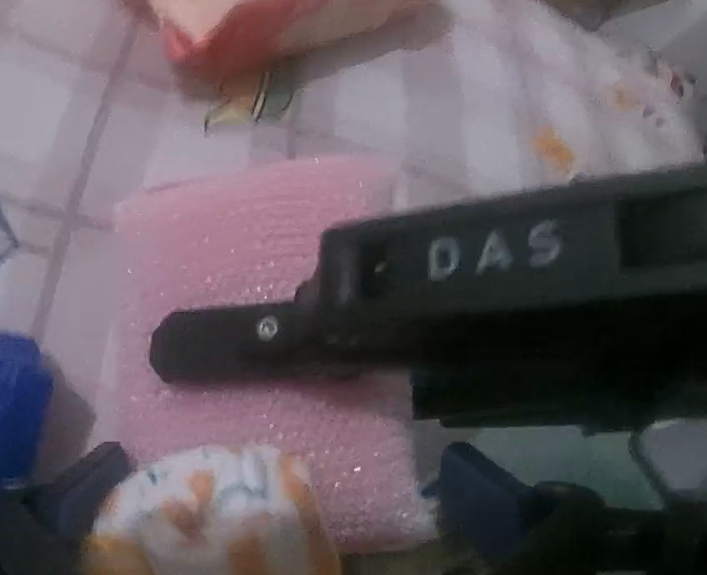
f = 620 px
(1) From where this photo was taken, how far away is the spot at (104, 37)?
A) 9.1 centimetres
B) 23.5 centimetres
C) 14.6 centimetres
Solution: B
(2) From where this photo was taken, how far away is the spot at (62, 359)?
A) 18.1 centimetres
B) 27.8 centimetres
Solution: A
(3) From where this photo was taken, how far away is the spot at (654, 52)?
A) 32.2 centimetres
B) 142.7 centimetres
C) 15.3 centimetres
D) 67.7 centimetres
Solution: B
